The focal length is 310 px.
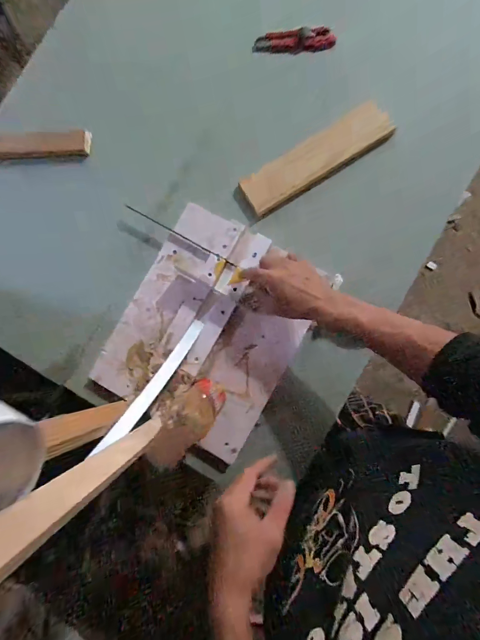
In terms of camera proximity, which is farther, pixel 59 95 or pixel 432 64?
pixel 59 95

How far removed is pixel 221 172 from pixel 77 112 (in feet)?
0.97

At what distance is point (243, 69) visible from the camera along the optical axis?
1.911 ft

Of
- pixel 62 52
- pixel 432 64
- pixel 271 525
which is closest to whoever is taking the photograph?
pixel 271 525

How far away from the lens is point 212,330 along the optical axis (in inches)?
21.81

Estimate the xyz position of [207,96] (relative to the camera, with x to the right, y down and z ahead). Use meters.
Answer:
(-0.063, -0.430, 0.606)

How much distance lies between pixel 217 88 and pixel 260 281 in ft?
1.31

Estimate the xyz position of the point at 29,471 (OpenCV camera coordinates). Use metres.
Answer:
(-0.157, 0.113, 0.236)

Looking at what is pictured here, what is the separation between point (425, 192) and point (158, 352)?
1.650ft

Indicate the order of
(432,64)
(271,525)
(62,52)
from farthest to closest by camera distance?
(62,52) → (432,64) → (271,525)

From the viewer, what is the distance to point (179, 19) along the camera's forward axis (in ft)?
1.79

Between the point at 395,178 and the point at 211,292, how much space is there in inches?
13.91

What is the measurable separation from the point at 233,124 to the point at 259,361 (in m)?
0.47

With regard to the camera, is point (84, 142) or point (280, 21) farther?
point (84, 142)

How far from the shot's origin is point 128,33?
54.6 centimetres

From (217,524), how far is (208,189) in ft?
1.94

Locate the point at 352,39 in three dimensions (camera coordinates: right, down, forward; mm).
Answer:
(178, -446, 500)

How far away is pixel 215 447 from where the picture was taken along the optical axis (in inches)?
21.88

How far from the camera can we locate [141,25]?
1.782 ft

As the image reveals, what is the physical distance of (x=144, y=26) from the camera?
545 mm

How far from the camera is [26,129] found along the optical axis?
0.60 meters

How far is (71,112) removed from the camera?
0.61 metres

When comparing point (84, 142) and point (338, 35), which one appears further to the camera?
point (84, 142)
